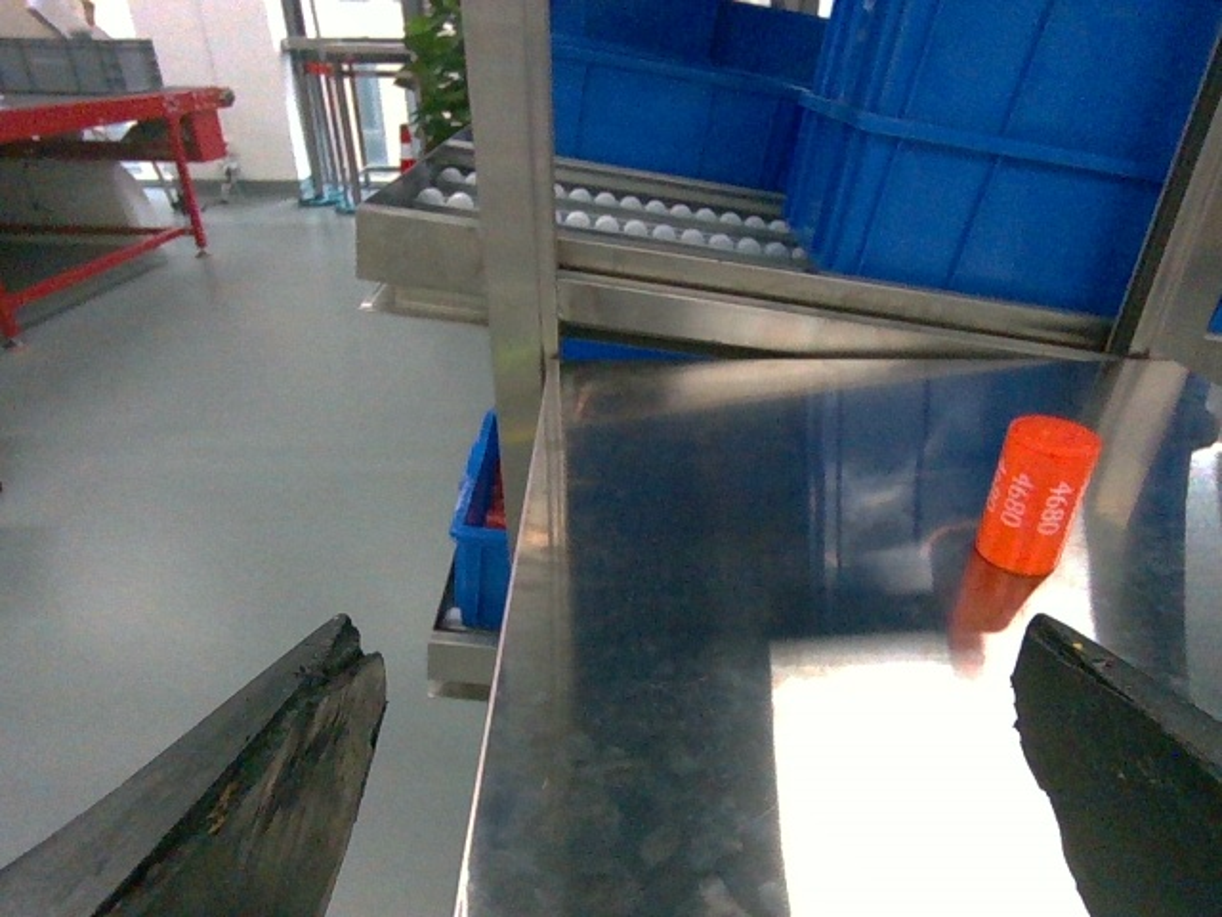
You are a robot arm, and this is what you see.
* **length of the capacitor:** 9.5 cm
